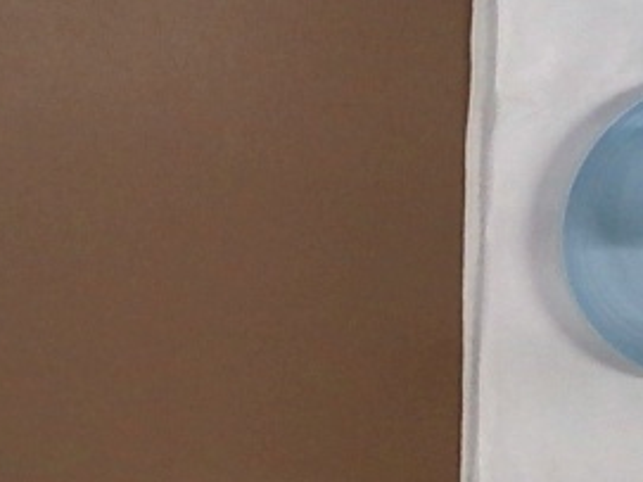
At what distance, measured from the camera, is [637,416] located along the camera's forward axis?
0.624m

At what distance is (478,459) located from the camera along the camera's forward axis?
634 millimetres

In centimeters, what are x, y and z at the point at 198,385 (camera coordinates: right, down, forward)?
(-8.7, 10.1, 63.6)

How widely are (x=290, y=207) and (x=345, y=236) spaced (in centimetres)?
4.1

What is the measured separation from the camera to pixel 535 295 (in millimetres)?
617

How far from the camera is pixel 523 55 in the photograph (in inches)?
23.42

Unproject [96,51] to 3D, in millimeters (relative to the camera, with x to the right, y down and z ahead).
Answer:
(-150, -126, 609)

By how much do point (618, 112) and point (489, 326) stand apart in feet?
0.524

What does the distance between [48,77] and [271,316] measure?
0.723 feet

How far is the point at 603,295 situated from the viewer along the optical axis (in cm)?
60.3

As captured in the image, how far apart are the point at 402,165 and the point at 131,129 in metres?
0.182

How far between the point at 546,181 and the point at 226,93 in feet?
0.710

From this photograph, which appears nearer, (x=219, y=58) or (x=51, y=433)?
(x=219, y=58)

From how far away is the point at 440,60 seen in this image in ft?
1.970

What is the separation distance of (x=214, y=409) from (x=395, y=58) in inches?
10.54

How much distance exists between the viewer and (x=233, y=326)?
630 millimetres

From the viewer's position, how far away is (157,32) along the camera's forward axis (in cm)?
60.5

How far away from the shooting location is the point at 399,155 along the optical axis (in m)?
0.610

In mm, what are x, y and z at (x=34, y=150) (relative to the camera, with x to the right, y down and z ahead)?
(-196, -61, 619)
